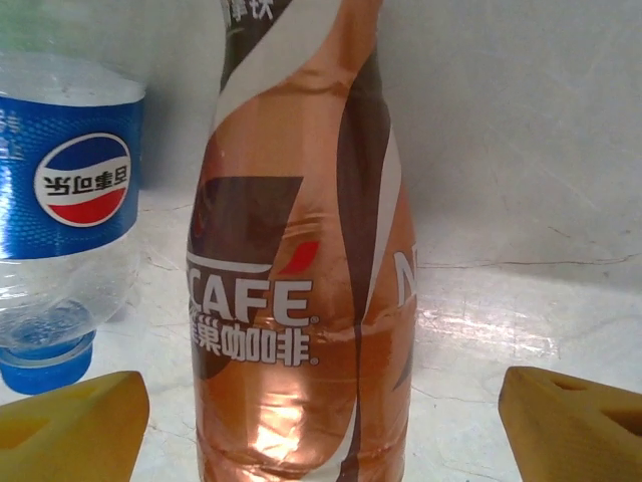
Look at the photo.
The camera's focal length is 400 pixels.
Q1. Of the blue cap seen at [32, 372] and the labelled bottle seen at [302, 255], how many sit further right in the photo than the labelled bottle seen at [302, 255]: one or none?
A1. None

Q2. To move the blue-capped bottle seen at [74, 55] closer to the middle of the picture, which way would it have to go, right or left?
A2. Right

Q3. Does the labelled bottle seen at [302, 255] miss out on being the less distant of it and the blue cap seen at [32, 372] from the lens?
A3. No

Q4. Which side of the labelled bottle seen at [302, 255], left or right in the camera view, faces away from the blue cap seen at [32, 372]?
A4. Right

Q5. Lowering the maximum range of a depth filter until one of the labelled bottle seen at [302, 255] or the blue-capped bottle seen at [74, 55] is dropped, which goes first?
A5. The blue-capped bottle

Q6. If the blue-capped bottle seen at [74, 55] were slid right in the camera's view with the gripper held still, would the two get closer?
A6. Yes

